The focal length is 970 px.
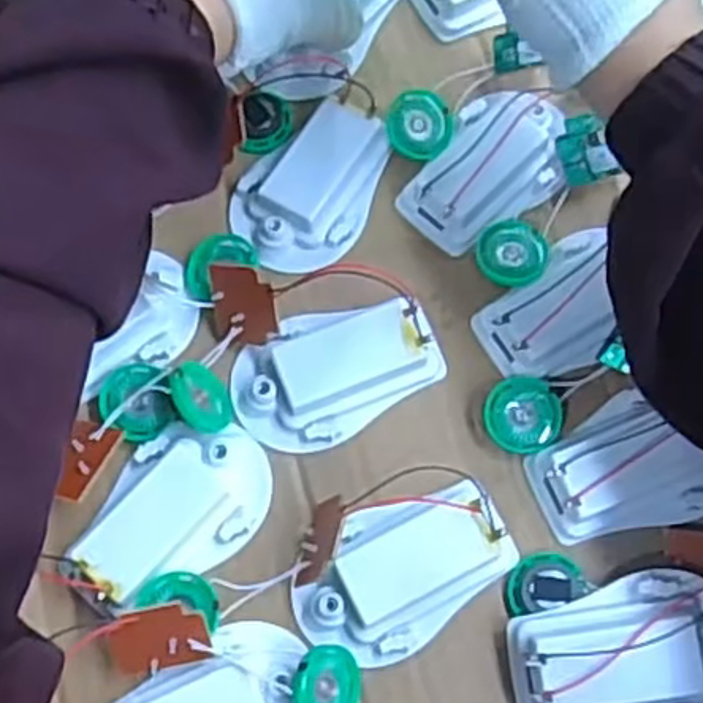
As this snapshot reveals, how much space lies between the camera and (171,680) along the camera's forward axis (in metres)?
0.333

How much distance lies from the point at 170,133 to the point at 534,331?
154 mm

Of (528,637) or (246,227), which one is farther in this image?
(246,227)

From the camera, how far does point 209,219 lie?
0.412 m

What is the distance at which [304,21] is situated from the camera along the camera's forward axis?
0.370 meters

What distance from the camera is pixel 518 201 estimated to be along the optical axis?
397 mm

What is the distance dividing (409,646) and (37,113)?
0.210 meters

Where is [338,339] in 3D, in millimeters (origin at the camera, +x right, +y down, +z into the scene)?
(-5, -4, 366)

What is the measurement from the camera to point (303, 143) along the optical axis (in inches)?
15.60

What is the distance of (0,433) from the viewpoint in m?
0.214

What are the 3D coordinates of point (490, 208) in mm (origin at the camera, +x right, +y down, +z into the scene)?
(56, -58, 391)

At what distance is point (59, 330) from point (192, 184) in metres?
0.077

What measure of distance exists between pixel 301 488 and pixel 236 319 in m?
0.069

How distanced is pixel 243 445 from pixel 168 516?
0.123 feet

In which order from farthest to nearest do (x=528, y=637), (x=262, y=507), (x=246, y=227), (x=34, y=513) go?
(x=246, y=227), (x=262, y=507), (x=528, y=637), (x=34, y=513)

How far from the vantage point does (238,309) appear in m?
0.371

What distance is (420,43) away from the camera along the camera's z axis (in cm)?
42.9

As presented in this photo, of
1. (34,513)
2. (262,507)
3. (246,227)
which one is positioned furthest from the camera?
(246,227)

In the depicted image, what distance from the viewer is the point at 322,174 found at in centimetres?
39.1

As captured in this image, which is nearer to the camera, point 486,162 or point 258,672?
point 258,672

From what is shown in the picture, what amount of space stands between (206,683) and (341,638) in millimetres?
48

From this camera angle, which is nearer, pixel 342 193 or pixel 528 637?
pixel 528 637

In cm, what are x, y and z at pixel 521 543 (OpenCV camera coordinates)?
(6.3, 7.1, 35.6)
